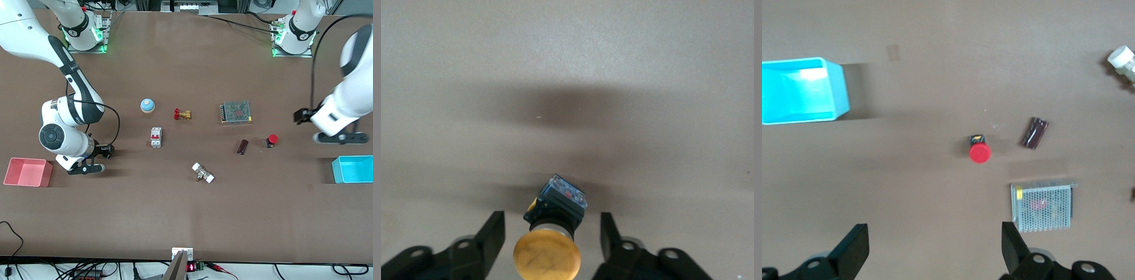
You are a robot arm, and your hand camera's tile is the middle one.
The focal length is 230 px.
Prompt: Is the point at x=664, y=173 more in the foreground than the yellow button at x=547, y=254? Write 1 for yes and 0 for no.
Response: 0

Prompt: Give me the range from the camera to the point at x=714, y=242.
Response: 0.205m

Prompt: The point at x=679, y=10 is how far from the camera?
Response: 0.158m

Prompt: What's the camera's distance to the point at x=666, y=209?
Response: 0.199m

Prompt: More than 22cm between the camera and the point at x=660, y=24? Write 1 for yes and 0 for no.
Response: 0

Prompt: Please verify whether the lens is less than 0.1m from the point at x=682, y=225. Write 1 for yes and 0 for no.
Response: 0

